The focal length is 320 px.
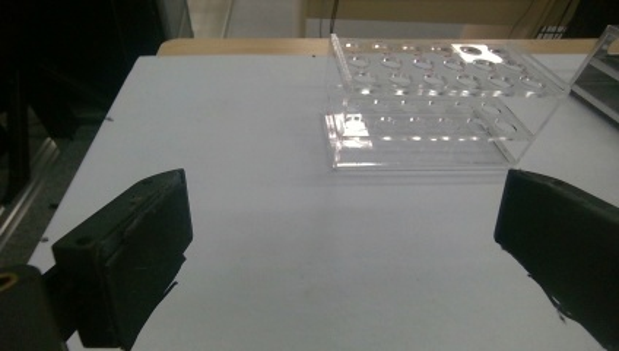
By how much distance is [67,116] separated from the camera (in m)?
1.22

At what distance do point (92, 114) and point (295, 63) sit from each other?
1.25 meters

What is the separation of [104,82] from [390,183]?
1343mm

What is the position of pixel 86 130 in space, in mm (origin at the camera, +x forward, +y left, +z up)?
(1306, 924, 186)

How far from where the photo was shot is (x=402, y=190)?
0.773ft

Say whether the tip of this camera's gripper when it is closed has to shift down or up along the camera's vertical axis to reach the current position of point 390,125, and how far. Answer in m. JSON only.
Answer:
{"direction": "up", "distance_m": 0.039}

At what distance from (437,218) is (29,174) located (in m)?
1.34

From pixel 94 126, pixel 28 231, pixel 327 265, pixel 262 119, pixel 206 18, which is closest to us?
pixel 327 265

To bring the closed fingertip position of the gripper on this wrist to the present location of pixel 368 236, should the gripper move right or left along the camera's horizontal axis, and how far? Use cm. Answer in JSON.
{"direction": "right", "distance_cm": 2.8}

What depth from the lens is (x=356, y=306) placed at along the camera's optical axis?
0.17m

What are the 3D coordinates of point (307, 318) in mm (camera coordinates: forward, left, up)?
(165, 1, -74)

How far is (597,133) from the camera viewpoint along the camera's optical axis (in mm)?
305

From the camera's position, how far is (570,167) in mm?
267

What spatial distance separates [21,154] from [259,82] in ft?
3.67

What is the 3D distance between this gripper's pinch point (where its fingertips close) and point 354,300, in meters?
0.09

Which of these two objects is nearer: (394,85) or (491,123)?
(394,85)

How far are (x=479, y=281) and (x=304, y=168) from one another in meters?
0.14

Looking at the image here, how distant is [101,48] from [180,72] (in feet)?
3.44

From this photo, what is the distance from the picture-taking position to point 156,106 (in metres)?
0.29

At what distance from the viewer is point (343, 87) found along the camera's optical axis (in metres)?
0.20

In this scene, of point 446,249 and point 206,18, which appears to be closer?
point 446,249

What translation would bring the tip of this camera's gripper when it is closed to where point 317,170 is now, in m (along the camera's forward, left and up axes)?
(0.134, 0.004, 0.006)

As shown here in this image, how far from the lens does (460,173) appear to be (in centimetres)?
25.4

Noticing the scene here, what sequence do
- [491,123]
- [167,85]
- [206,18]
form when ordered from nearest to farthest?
1. [491,123]
2. [167,85]
3. [206,18]

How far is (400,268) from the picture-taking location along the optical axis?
0.19m

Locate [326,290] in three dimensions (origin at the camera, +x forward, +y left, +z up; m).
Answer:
(0.177, -0.009, -0.064)
